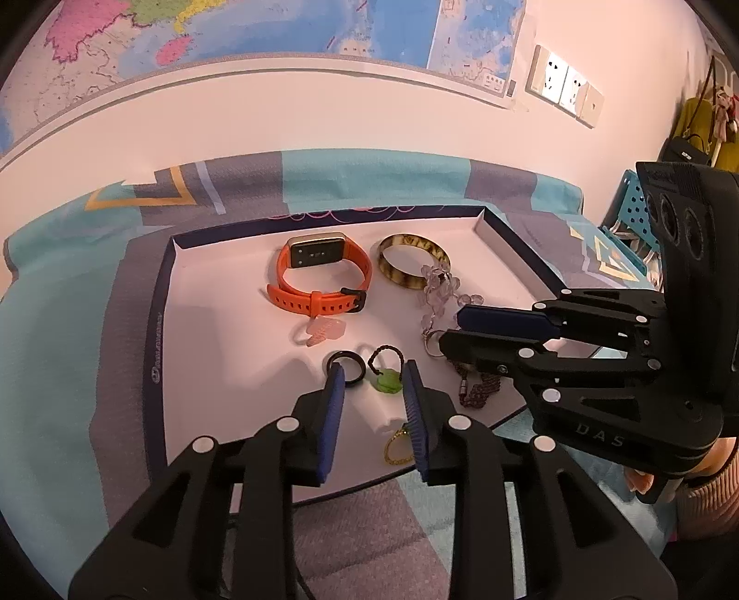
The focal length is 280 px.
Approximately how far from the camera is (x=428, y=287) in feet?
0.650

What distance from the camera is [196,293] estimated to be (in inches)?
6.82

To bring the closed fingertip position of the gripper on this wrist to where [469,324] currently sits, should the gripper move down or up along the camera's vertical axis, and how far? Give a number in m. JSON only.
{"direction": "up", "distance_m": 0.019}

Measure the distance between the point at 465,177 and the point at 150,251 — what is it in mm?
390

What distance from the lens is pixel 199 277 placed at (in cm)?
18.3

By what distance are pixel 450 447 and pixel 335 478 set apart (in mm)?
73

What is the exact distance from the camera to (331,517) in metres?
0.102

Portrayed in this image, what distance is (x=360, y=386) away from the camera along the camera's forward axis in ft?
0.499

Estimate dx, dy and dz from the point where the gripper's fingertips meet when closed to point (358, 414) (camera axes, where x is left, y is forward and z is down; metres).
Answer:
(0.007, 0.010, 0.026)

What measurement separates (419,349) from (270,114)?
26.6 centimetres

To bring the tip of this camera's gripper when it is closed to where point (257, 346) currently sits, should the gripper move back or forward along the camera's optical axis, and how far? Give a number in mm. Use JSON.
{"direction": "forward", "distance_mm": 26}

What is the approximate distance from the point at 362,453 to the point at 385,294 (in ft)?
0.368

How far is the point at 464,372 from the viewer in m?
0.166

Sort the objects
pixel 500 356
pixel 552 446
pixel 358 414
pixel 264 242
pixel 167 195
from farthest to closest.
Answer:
pixel 167 195 > pixel 264 242 > pixel 358 414 > pixel 500 356 > pixel 552 446

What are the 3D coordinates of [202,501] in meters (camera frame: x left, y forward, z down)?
(0.040, 0.045, 0.048)

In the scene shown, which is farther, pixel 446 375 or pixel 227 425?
pixel 446 375

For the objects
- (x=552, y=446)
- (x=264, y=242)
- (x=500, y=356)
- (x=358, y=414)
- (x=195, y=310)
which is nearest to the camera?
(x=552, y=446)

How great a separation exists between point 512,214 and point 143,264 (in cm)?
41.4

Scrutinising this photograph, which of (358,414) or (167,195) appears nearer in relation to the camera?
(358,414)

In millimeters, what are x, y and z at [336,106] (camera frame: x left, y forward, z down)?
(38, 256, -207)

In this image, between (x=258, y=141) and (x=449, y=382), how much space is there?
28.8 cm

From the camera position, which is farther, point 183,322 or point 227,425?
point 183,322

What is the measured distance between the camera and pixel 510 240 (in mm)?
254

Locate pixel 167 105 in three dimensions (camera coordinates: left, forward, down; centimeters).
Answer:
(20.2, 17.6, -19.1)

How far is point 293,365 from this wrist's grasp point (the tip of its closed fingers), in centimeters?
5.0

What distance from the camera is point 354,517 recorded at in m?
0.104

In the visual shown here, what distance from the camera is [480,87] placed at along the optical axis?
0.919ft
